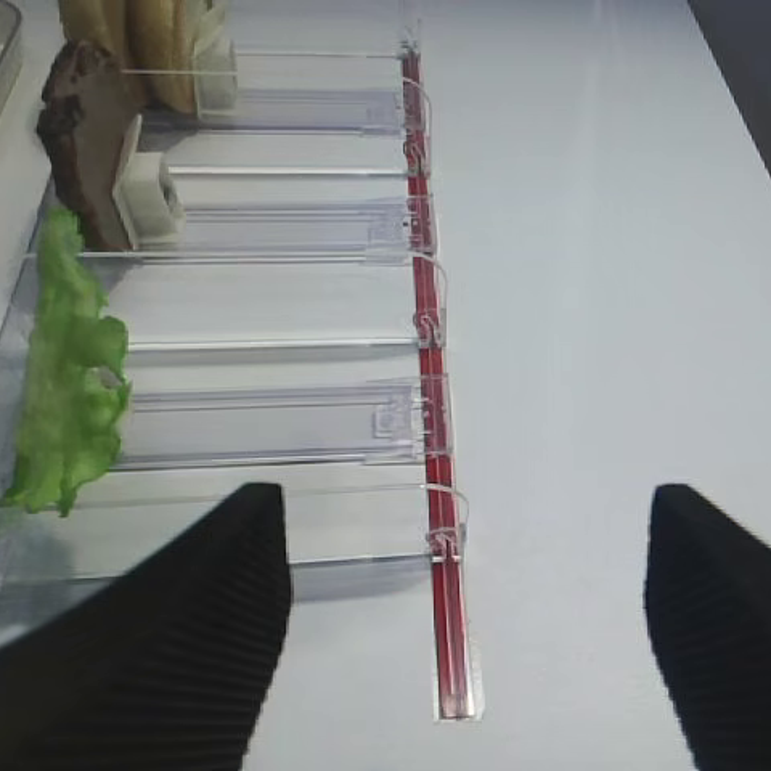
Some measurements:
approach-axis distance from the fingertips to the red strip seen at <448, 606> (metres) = 0.14
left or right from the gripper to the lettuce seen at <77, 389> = left
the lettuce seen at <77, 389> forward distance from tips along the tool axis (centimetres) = 12
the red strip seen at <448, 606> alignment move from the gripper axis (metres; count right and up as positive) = (-0.01, -0.12)
